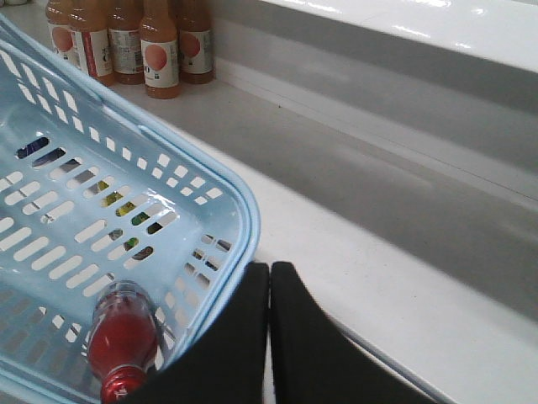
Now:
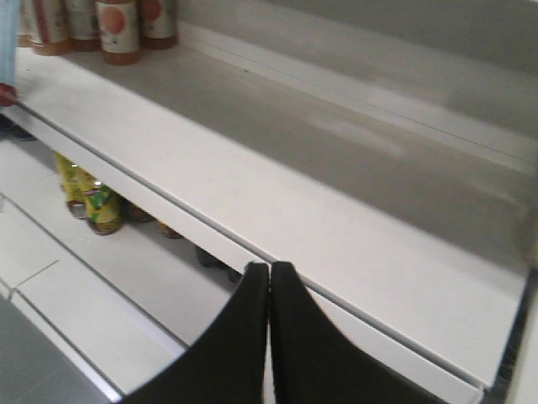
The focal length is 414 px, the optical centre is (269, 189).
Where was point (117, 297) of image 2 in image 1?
hidden
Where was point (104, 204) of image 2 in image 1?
hidden
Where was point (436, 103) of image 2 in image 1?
[468, 146]
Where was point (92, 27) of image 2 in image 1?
[135, 62]
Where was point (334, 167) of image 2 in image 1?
[365, 206]
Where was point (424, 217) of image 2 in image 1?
[456, 262]
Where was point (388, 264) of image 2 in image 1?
[419, 311]
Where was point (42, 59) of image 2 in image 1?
hidden
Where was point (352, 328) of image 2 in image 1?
hidden
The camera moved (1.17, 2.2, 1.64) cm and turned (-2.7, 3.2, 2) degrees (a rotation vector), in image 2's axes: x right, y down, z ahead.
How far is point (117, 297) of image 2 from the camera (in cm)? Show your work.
Match in image 1: hidden, so can't triangulate
Depth by eye ≈ 74.0 cm
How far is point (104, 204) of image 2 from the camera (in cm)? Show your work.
Match in image 1: hidden, so can't triangulate
Depth by eye ≈ 77.7 cm
